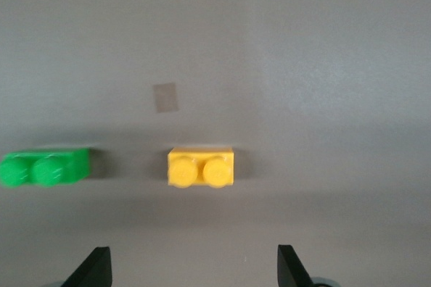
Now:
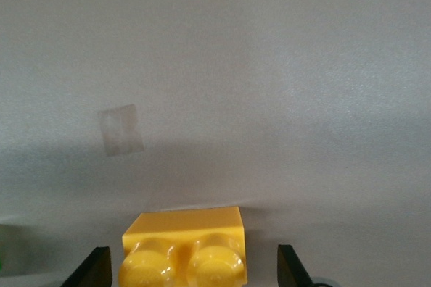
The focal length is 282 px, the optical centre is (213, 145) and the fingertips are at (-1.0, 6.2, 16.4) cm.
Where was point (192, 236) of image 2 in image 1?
[205, 156]
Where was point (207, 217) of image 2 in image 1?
[213, 150]
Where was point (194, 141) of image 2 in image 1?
[208, 107]
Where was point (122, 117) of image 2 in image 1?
[167, 90]
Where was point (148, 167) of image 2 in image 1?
[180, 120]
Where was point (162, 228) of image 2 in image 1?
[189, 151]
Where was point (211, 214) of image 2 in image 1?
[215, 149]
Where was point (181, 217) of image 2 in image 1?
[198, 149]
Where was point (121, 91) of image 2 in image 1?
[167, 74]
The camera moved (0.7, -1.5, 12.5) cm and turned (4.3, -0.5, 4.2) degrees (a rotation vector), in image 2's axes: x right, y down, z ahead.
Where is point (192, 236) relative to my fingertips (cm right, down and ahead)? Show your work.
In image 1: (205, 156)
Lens distortion: small
With the camera's turn undone = (205, 156) rotated by (-4.3, 0.5, -4.2) degrees = (209, 178)
Parallax in y = 178 − 236 = -58 px
Pixels from centre = 178 − 145 = 33 px
Depth = (focal length × move down − pixels from centre × move ahead) ÷ parallax = (282 × (-1.5) − 33 × 12.5) ÷ (-58) = (-423 − 412.5) ÷ (-58) = -835.5 ÷ (-58) = 14.4 cm
Right of the camera = (x − centre x) × depth ÷ focal length = (192 − 213) × 14.4 ÷ 282 = -1.1 cm
Down from the camera = (y − centre y) × depth ÷ focal length = (236 − 145) × 14.4 ÷ 282 = 4.6 cm
From the fingertips = (right, down, depth) − fingertips = (-1.1, 4.6, 14.4) − (-1.0, 6.2, 16.4) = (-0.1, -1.6, -2.0) cm
Between the fingers? maybe
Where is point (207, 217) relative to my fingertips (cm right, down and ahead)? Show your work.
In image 1: (213, 150)
Lens distortion: small
With the camera's turn undone = (213, 150) rotated by (-4.3, 0.5, -4.2) degrees = (217, 171)
Parallax in y = 171 − 217 = -46 px
Pixels from centre = 171 − 145 = 26 px
Depth = (focal length × move down − pixels from centre × move ahead) ÷ parallax = (282 × (-1.5) − 26 × 12.5) ÷ (-46) = (-423 − 325) ÷ (-46) = -748 ÷ (-46) = 16.3 cm
Right of the camera = (x − centre x) × depth ÷ focal length = (207 − 213) × 16.3 ÷ 282 = -0.3 cm
Down from the camera = (y − centre y) × depth ÷ focal length = (217 − 145) × 16.3 ÷ 282 = 4.2 cm
From the fingertips = (right, down, depth) − fingertips = (-0.3, 4.2, 16.3) − (-1.0, 6.2, 16.4) = (0.7, -2.0, -0.1) cm
Between the fingers? no
